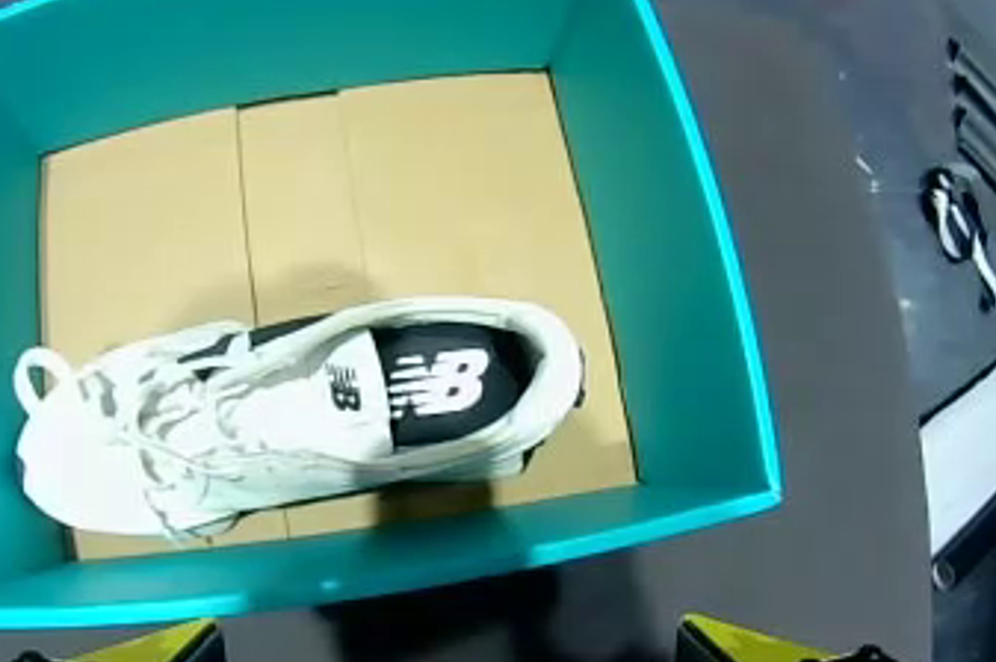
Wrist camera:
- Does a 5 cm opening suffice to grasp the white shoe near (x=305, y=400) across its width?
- nope
